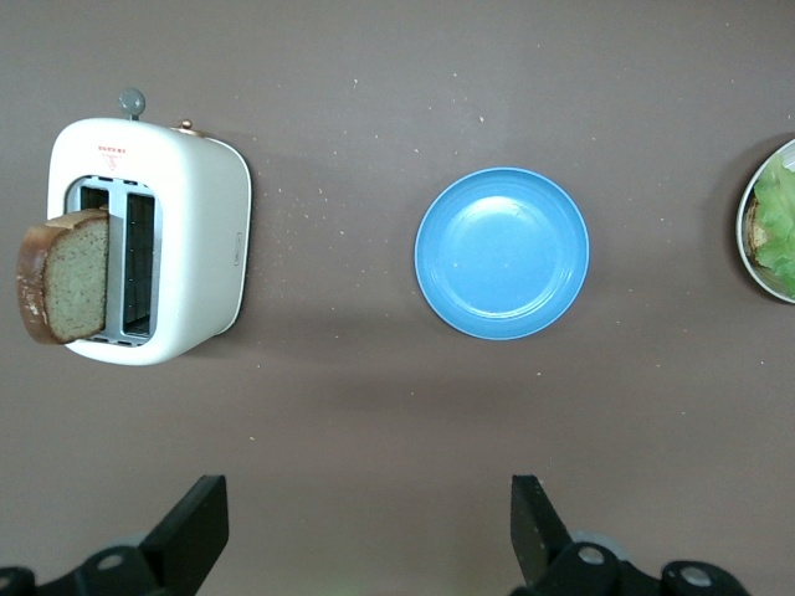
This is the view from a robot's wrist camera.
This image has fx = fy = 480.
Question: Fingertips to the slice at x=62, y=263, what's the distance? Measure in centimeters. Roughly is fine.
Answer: 34 centimeters in a straight line.

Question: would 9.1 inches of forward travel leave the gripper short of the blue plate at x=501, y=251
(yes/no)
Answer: yes

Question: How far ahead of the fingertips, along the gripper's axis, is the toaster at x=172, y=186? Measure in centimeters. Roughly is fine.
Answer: 26 centimeters more.

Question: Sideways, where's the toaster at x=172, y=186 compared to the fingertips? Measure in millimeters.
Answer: Estimate: 189 millimeters left.

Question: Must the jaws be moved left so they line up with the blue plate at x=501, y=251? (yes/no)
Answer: no

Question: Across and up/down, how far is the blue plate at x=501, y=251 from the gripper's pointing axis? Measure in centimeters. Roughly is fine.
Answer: It's 13 centimeters right and 9 centimeters up in the gripper's frame.

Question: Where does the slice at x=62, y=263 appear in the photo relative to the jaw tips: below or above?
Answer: In the photo, the slice at x=62, y=263 is above the jaw tips.

